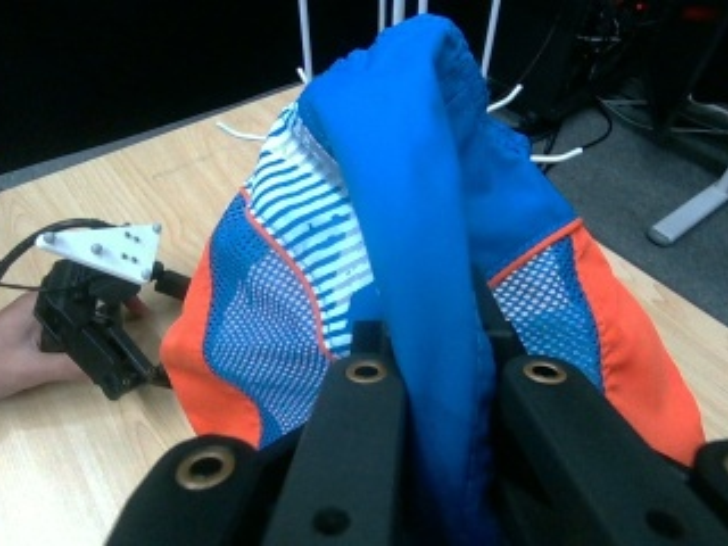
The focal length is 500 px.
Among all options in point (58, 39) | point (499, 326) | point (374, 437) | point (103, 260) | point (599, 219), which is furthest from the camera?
point (599, 219)

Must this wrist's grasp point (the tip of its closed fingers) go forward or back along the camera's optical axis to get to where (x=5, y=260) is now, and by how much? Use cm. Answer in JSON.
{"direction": "forward", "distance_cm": 26.1}

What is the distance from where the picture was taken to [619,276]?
50.8 cm

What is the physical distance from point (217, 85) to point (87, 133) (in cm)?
42.7

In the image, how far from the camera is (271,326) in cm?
11.8

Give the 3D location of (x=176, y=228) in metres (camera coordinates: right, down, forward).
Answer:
(-0.206, -0.049, 0.546)

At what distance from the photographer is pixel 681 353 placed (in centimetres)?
44.6

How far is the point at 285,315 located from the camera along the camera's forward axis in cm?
11.6

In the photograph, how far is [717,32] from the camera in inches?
54.12

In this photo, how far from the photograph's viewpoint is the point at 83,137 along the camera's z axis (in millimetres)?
1516

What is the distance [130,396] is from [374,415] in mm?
405

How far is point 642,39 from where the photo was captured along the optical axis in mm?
1873

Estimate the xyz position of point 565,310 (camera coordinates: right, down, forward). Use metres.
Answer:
(0.046, 0.009, 0.111)

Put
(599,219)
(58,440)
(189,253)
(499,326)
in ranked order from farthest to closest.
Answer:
(599,219) > (189,253) > (58,440) > (499,326)

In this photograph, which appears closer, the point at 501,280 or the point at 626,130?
the point at 501,280

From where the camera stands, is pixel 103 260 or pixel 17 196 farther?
pixel 17 196

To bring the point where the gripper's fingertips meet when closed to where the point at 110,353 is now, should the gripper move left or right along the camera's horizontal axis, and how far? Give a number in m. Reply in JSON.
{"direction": "left", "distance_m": 0.191}

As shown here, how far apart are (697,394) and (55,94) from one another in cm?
162.8

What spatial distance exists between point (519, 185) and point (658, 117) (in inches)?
79.30

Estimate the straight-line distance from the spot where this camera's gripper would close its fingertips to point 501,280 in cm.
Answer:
2.2

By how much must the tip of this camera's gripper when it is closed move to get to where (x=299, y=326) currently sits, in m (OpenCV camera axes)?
(-0.027, 0.004, 0.002)

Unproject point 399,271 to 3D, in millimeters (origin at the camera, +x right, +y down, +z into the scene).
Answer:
(6, 0, 83)

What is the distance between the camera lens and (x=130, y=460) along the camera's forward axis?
37.6 cm

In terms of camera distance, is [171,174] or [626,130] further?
[626,130]

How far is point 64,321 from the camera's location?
35.6cm

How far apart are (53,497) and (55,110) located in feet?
4.58

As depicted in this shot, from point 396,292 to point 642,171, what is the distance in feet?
6.16
